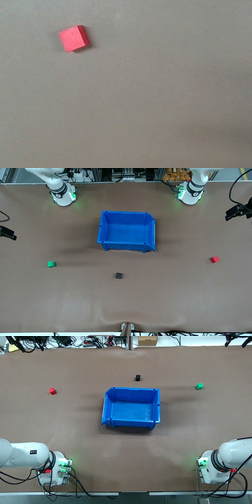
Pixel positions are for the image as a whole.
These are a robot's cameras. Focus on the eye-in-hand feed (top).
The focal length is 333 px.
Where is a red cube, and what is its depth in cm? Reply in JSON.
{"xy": [74, 39], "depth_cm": 54.9}
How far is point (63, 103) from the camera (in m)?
0.617
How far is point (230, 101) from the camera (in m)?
0.596
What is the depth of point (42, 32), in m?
0.585
